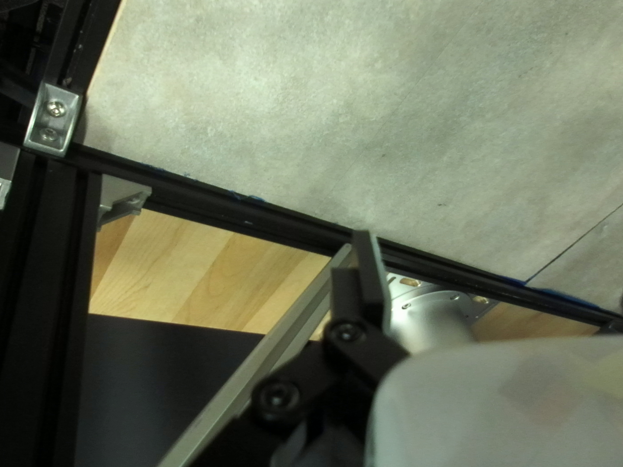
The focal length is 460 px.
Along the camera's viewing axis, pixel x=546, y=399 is 2.8 inches out.
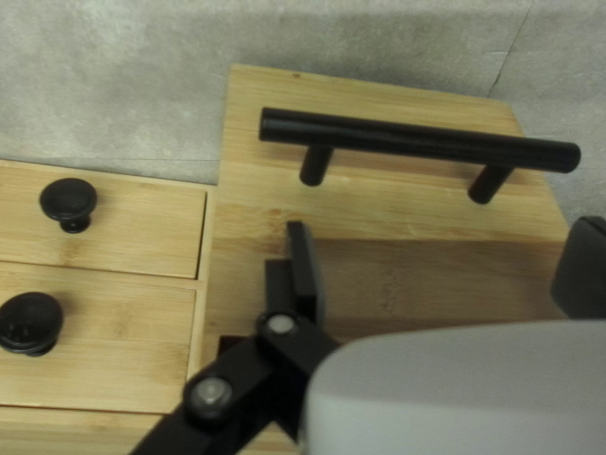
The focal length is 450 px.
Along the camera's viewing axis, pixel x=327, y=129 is 6.4 inches out.
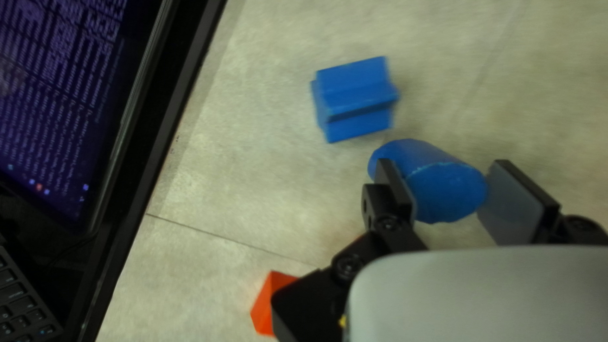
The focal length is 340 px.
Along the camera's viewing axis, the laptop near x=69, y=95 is 7.3 inches out.
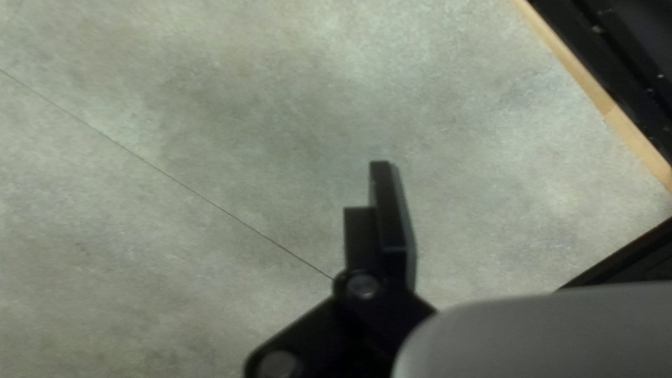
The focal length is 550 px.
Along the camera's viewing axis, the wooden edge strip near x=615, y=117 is 9.8 inches out.
